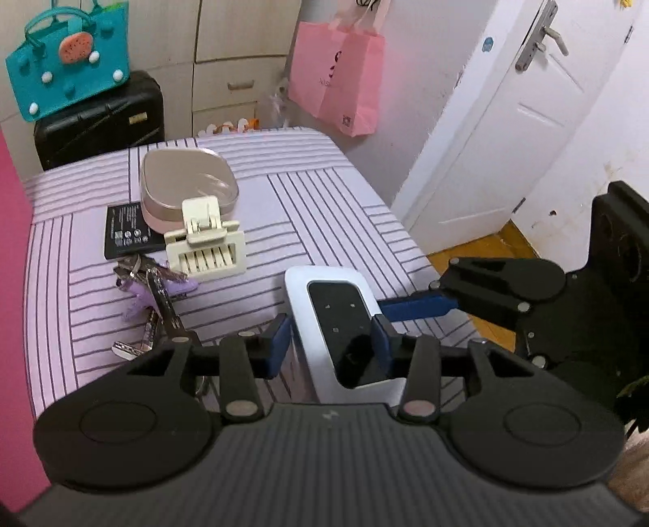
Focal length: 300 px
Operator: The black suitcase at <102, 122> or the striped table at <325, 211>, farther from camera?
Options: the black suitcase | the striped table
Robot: the black suitcase
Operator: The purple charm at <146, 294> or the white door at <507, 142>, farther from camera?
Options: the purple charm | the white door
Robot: the white door
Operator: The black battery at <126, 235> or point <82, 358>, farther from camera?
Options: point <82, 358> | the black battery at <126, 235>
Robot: the black battery at <126, 235>
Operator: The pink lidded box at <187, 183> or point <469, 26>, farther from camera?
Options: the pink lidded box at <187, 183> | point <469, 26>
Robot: point <469, 26>
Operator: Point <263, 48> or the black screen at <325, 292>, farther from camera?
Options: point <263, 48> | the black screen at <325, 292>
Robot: point <263, 48>
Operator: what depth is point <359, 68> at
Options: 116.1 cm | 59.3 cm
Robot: 59.3 cm
